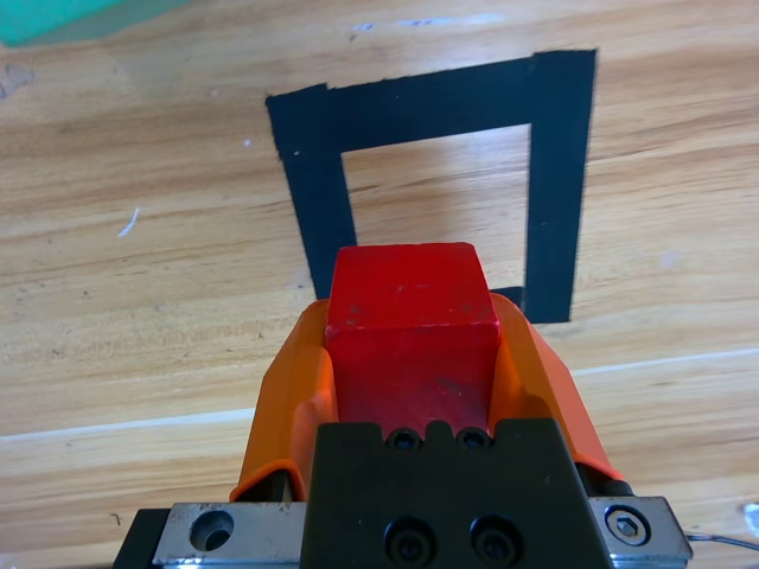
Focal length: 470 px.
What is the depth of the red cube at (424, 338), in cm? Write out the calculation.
Physical size ≈ 4.0 cm
Endpoints: (325, 342), (500, 336)
Apparent size = √((500 - 325)² + (342 - 336)²) = 175 px
Depth = focal length · physical size / apparent size = 470 · 4.0 / 175 = 10.7 cm
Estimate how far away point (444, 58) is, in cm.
14.1
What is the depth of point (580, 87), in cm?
14.6
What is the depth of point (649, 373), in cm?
21.0
